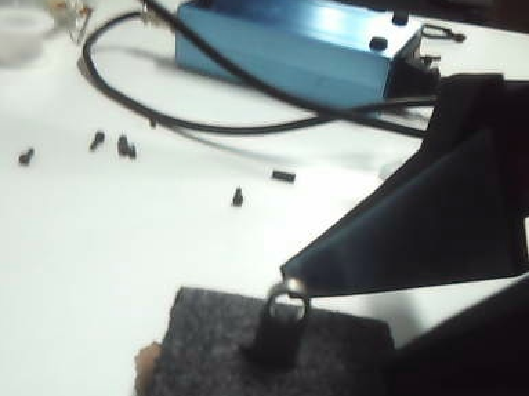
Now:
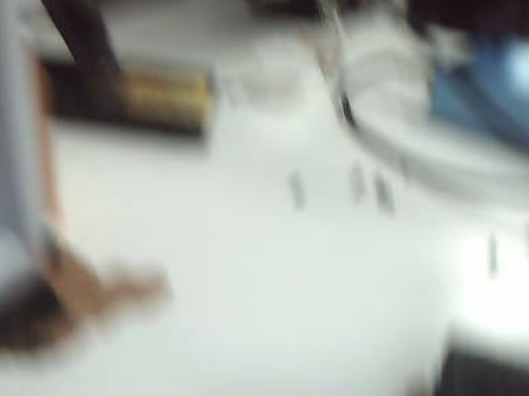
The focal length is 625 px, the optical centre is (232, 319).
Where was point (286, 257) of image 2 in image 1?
[13, 229]
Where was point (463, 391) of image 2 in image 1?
[178, 333]
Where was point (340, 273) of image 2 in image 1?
[77, 238]
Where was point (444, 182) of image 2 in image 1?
[192, 133]
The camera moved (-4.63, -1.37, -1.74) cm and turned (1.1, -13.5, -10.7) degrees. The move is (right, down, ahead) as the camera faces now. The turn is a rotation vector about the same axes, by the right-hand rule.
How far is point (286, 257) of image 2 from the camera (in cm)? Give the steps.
Match in image 1: (13, 229)
Lens distortion: small
Corrected for the turn = (13, 229) rotated by (-1.1, 13.5, 10.7) degrees = (186, 221)
Disparity in x = 186 − 286 = -100 px
Pixels from centre = 186 − 232 = -46 px
Depth = (focal length × move right − pixels from centre × move ahead) / disparity = (625 × (-4.63) − (-46) × (-1.74)) / (-100) = (-2893.75 − 80.04) / (-100) = -2973.79 / (-100) = 29.7 cm
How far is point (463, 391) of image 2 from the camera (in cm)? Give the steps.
Match in image 1: (178, 333)
Lens distortion: small
Corrected for the turn = (178, 333) rotated by (-1.1, 13.5, 10.7) degrees = (322, 349)
Disparity in x = 322 − 463 = -141 px
Pixels from centre = 322 − 232 = 90 px
Depth = (focal length × move right − pixels from centre × move ahead) / disparity = (625 × (-4.63) − 90 × (-1.74)) / (-141) = (-2893.75 − (-156.6)) / (-141) = -2737.15 / (-141) = 19.4 cm
